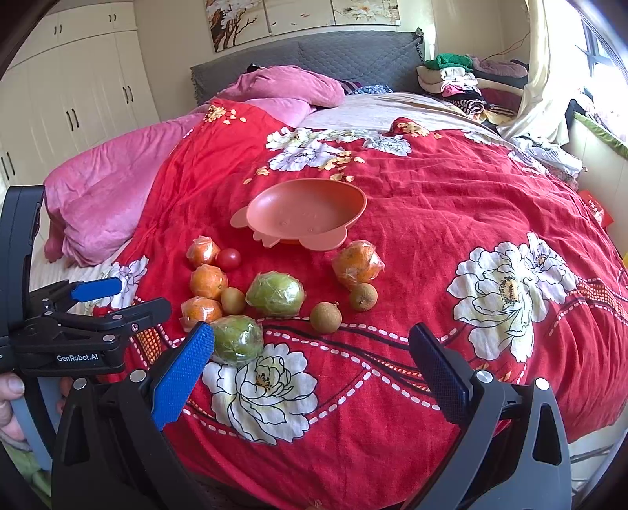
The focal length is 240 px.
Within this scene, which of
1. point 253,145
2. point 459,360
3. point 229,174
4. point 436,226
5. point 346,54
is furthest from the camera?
point 346,54

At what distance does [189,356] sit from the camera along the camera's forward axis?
8.7 cm

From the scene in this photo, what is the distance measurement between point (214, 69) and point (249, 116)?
192.4 centimetres

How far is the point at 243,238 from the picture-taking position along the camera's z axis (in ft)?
0.970

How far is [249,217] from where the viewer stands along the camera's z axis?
29.6 cm

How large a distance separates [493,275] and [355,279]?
5.30 inches

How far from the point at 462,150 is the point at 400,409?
0.521 m

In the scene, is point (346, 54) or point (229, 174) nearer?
point (229, 174)

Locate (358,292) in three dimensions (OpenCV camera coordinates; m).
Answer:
(0.040, 0.028, 0.195)

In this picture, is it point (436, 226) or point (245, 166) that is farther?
point (245, 166)

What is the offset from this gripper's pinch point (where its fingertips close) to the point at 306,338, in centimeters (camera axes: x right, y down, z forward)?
(-0.5, 3.0, 6.3)

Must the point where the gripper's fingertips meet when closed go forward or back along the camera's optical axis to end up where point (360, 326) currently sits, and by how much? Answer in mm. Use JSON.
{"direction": "forward", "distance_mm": 58}

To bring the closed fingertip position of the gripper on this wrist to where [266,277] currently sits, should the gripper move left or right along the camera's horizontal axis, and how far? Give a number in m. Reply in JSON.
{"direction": "left", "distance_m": 0.040}

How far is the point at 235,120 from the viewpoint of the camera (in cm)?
50.1

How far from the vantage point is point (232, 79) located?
65.75 inches

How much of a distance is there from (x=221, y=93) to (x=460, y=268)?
1161mm

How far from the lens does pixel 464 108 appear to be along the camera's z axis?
111.5cm

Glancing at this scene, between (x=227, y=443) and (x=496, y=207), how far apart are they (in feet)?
1.343

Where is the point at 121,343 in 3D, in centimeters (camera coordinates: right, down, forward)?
(-10.2, 4.6, 9.3)

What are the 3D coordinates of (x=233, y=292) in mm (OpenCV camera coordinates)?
(-75, 34, 226)

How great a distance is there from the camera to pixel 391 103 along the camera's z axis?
1.015 metres

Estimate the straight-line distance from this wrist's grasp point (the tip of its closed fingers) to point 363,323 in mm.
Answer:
75

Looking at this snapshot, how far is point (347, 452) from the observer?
0.128m

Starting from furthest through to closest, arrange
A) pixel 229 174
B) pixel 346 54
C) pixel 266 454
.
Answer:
pixel 346 54 → pixel 229 174 → pixel 266 454

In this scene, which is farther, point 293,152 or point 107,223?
point 293,152

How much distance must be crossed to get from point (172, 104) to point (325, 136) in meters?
2.570

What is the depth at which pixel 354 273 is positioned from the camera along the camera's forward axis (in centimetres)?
20.5
